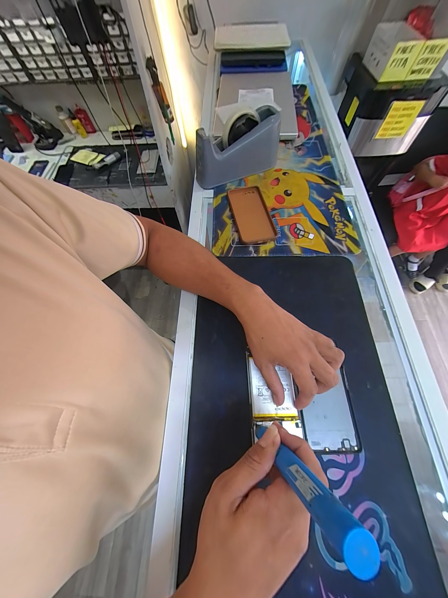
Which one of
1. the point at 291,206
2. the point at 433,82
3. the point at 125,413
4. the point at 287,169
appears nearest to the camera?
the point at 125,413

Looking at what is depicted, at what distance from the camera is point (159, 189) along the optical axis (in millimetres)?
899

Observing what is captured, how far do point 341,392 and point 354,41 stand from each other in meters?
1.26

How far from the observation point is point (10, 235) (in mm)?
169

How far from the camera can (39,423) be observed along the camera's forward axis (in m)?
0.14

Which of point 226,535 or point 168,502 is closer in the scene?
point 226,535

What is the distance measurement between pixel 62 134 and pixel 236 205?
1116mm

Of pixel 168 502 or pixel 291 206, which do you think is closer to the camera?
pixel 168 502

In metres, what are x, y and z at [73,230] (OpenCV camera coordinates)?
(-0.174, -0.079, 0.228)

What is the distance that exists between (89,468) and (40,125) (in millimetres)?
1399

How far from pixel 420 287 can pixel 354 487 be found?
1724 mm

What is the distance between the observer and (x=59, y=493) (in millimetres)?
145

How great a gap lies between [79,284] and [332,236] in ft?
1.45

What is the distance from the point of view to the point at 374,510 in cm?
24.3

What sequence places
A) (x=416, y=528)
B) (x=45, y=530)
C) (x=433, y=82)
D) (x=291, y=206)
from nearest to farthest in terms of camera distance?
(x=45, y=530) → (x=416, y=528) → (x=291, y=206) → (x=433, y=82)

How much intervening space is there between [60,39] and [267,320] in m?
1.12

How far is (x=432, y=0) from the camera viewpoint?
654mm

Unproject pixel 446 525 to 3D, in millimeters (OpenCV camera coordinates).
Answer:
(290, 296, 258)

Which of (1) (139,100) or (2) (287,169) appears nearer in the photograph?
(2) (287,169)

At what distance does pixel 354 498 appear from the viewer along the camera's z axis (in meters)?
0.25

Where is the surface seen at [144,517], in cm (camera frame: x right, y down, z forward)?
(-41.9, 114.8, 103.9)

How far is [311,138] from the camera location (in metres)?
0.54

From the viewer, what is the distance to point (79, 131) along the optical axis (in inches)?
37.67
